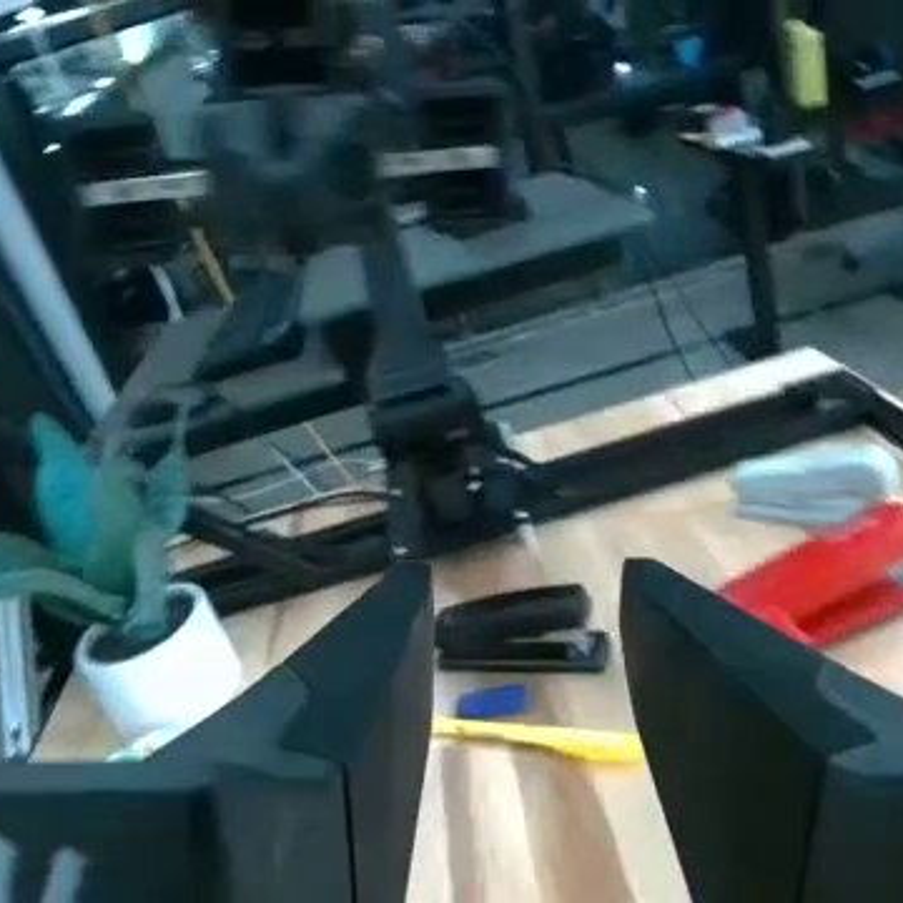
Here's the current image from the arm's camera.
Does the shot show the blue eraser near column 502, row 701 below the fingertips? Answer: yes
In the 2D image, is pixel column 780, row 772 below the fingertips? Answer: yes
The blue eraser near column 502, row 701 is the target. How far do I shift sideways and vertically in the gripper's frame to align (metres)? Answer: right: 0.016 meters / down: 0.275 meters
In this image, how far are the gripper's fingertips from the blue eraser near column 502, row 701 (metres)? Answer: 0.433 meters
